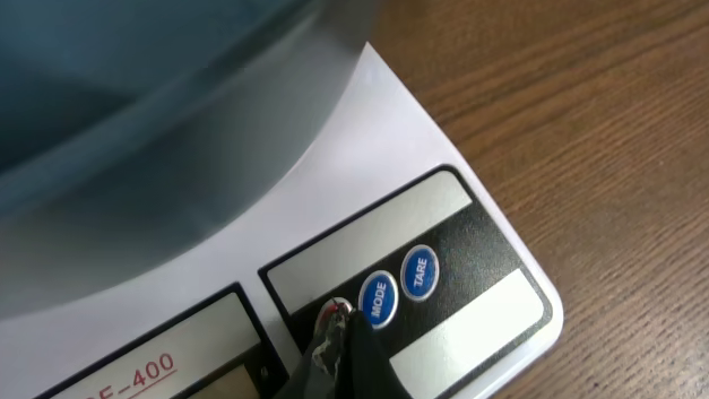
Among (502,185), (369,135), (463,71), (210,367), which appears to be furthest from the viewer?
(463,71)

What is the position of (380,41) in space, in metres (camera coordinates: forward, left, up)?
(0.170, -0.012, 0.074)

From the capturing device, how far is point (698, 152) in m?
0.151

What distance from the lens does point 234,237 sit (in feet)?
0.351

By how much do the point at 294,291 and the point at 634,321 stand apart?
0.377 ft

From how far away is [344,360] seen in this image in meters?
0.068

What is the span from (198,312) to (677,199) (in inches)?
6.97

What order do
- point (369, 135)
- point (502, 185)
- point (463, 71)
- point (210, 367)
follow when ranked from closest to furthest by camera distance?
point (210, 367) → point (369, 135) → point (502, 185) → point (463, 71)

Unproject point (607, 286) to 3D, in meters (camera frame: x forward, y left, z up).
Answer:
(0.128, -0.089, -0.030)

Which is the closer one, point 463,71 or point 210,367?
point 210,367

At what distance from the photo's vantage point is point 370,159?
11.9 cm

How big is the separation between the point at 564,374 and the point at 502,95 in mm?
110

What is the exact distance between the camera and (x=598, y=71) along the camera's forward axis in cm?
16.7

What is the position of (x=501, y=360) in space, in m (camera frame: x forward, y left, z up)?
(0.103, -0.042, -0.045)

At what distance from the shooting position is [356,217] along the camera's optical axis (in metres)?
0.112

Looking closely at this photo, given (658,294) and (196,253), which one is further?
(658,294)

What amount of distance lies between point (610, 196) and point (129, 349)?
0.559 ft

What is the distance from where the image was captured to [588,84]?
6.45 inches

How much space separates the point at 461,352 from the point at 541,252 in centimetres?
5.3

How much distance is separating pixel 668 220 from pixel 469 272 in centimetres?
9.1

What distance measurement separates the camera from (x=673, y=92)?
0.537 ft

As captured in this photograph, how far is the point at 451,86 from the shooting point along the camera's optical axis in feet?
0.528

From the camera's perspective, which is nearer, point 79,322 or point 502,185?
point 79,322
